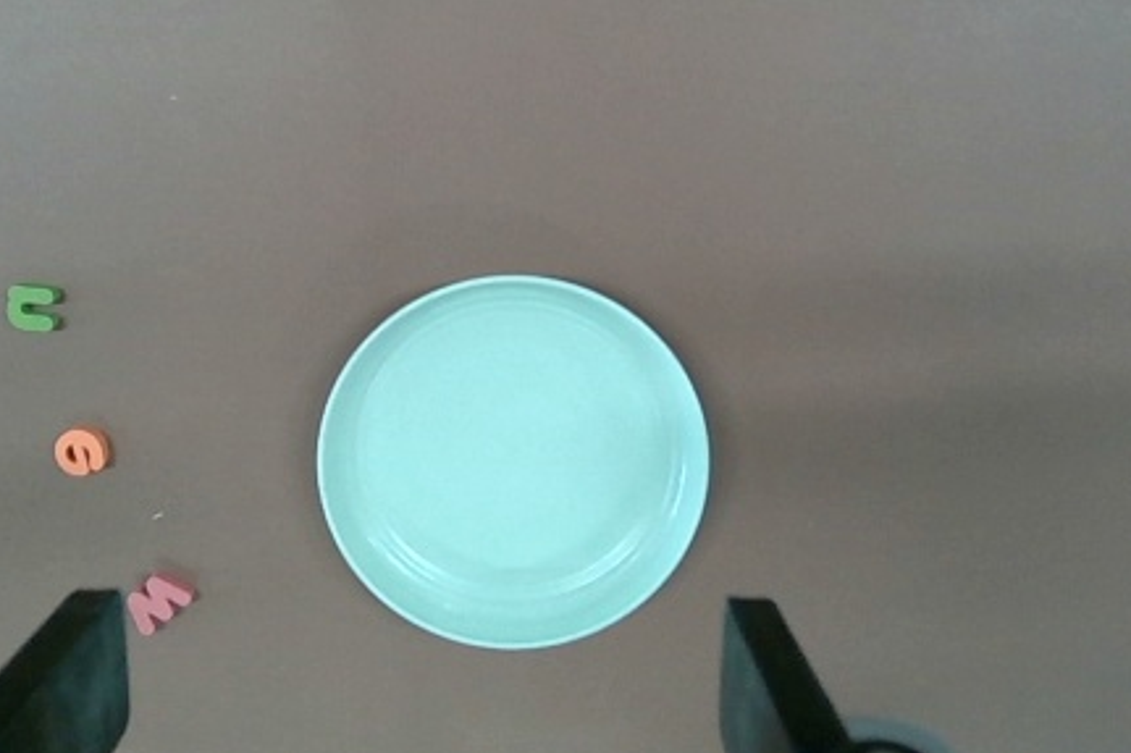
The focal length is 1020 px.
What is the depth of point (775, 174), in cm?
51.5
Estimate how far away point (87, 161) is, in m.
0.52
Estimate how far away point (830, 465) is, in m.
0.54
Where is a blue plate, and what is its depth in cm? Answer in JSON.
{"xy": [513, 442], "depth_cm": 53.5}
